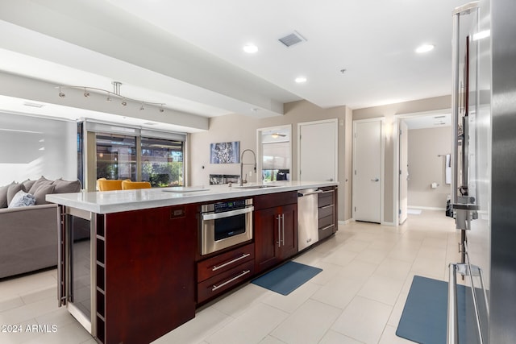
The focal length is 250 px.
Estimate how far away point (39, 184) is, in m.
3.677
